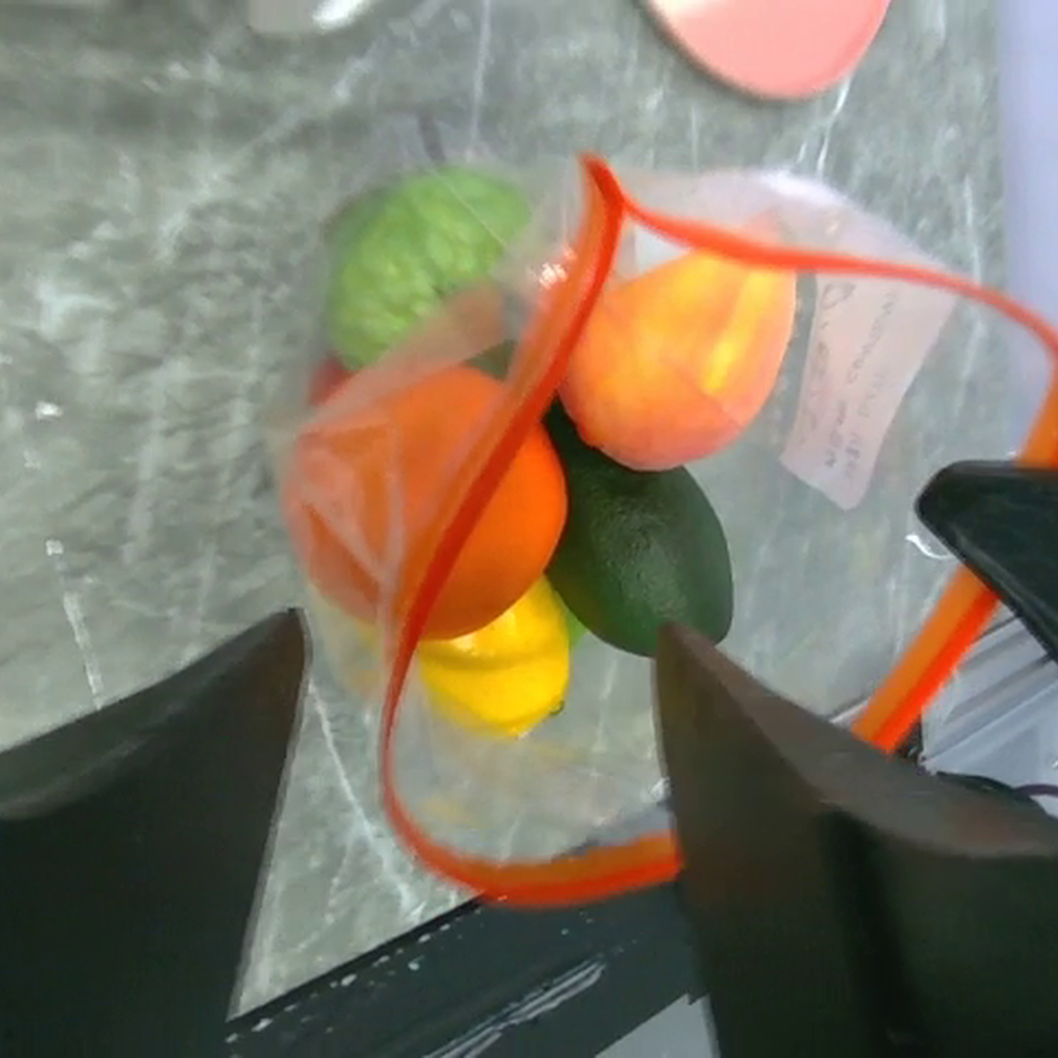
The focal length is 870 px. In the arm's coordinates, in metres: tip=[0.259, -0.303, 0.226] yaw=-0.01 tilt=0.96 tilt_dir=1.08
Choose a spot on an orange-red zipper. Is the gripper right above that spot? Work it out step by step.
Orange-red zipper: pixel (583, 871)
Where the gripper would land: (192, 545)
Offset right in the picture: about 0.052 m
Offset up in the picture: about -0.069 m
Picture right, in the arm's axes = (cos(yaw), sin(yaw)) = (cos(-0.01), sin(-0.01)) = (1.000, -0.010)
Picture up, in the arm's axes = (-sin(yaw), cos(yaw)) = (0.010, 1.000)
Move = offset right * picture right + offset up * picture up = 0.052 * (1.000, -0.010) + (-0.069) * (0.010, 1.000) = (0.051, -0.070) m
Target = tip + move = (0.259, -0.303) + (0.051, -0.070) = (0.310, -0.373) m
Length of the move = sqrt(0.051^2 + (-0.070)^2) = 0.087 m
Lined up (within 0.02 m)? 0.087 >= 0.02, so no
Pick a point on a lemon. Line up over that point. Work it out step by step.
Lemon: pixel (492, 671)
Where the gripper would land: (192, 545)
Offset right in the picture: about 0.070 m
Offset up in the picture: about -0.035 m
Picture right, in the arm's axes = (cos(yaw), sin(yaw)) = (cos(-0.01), sin(-0.01)) = (1.000, -0.010)
Picture up, in the arm's axes = (-sin(yaw), cos(yaw)) = (0.010, 1.000)
Move = offset right * picture right + offset up * picture up = 0.070 * (1.000, -0.010) + (-0.035) * (0.010, 1.000) = (0.070, -0.036) m
Target = tip + move = (0.259, -0.303) + (0.070, -0.036) = (0.329, -0.339) m
Length of the move = sqrt(0.070^2 + (-0.036)^2) = 0.079 m
Lined up already (within 0.02 m)? 0.079 >= 0.02, so no
